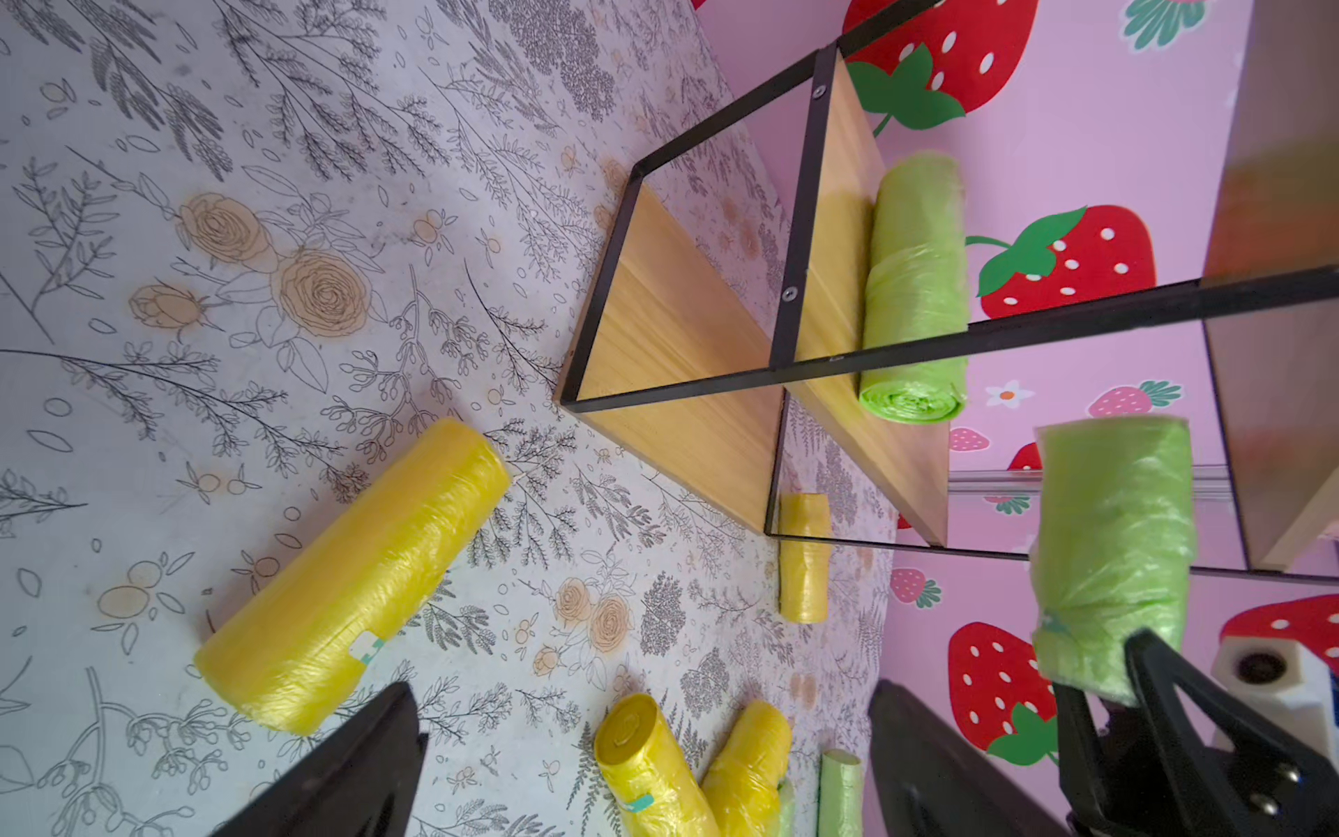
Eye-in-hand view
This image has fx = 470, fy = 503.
Scanning sideways across the image, starting from which edge, right or left, would the yellow plastic roll at (286,660) turn up later? Answer: right
Would a hand coming straight in from the right edge of the frame pass the green roll at (1113,553)'s horizontal position before reaching the yellow plastic roll at (286,660)'s? Answer: yes
